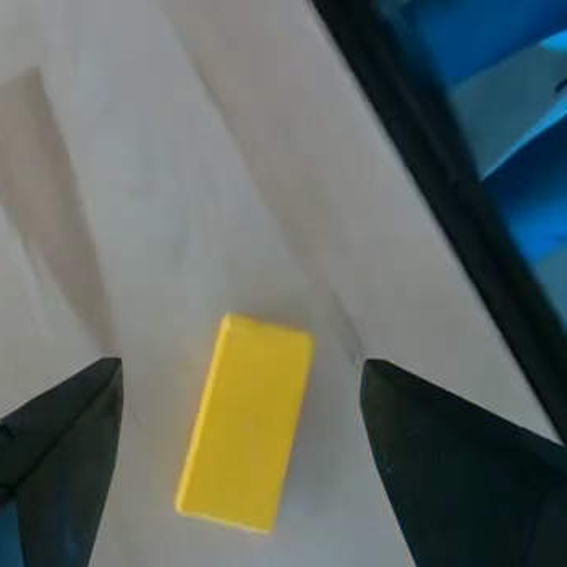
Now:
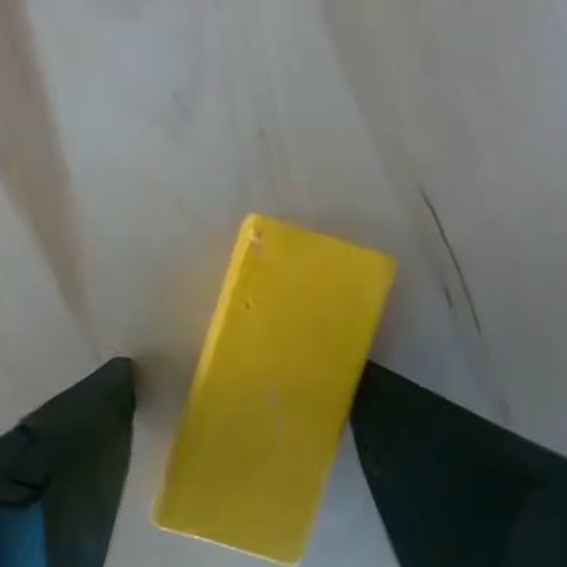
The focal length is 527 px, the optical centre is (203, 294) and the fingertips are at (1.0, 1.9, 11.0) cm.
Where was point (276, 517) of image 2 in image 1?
[253, 499]
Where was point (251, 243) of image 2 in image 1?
[228, 331]
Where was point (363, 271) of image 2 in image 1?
[297, 345]
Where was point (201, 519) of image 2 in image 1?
[207, 504]
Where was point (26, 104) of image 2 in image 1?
[81, 250]
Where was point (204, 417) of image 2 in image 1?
[206, 438]
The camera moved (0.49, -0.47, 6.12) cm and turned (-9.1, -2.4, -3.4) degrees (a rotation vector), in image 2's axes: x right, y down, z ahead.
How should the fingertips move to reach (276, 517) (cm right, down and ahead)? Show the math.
Same point in image 1: (253, 499)
Lens distortion: small
With the camera's turn undone = (253, 499) rotated by (9.1, 2.4, 3.4) degrees = (263, 411)
Disparity in y = 411 - 517 = -106 px
Pixels from centre = 411 - 294 = 117 px
Depth = (focal length * move down - pixels from centre * move ahead) / disparity = (527 * (-0.47) - 117 * 6.12) / (-106) = (-247.69 - 716.04) / (-106) = -963.73 / (-106) = 9.1 cm
Right of the camera = (x - centre x) * depth / focal length = (276 - 203) * 9.1 / 527 = 1.3 cm
Down from the camera = (y - centre y) * depth / focal length = (517 - 294) * 9.1 / 527 = 3.9 cm
From the fingertips = (right, down, depth) - fingertips = (1.3, 3.9, 9.1) - (1.0, 1.9, 11.0) = (0.3, 2.0, -1.9) cm
Would the fingertips close on that exact spot? maybe
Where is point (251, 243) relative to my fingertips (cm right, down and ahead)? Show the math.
Same point in image 1: (228, 331)
Lens distortion: small
With the camera's turn undone = (228, 331) rotated by (9.1, 2.4, 3.4) degrees = (251, 249)
Disparity in y = 249 - 243 = 6 px, too small to triangulate
Depth ~ 9.1 cm
Right of the camera = (x - centre x) * depth / focal length = (251 - 203) * 9.1 / 527 = 0.8 cm
Down from the camera = (y - centre y) * depth / focal length = (243 - 294) * 9.1 / 527 = -0.9 cm
From the fingertips = (right, down, depth) - fingertips = (0.8, -0.9, 9.1) - (1.0, 1.9, 11.0) = (-0.2, -2.8, -1.9) cm
Would the fingertips close on that exact spot? no
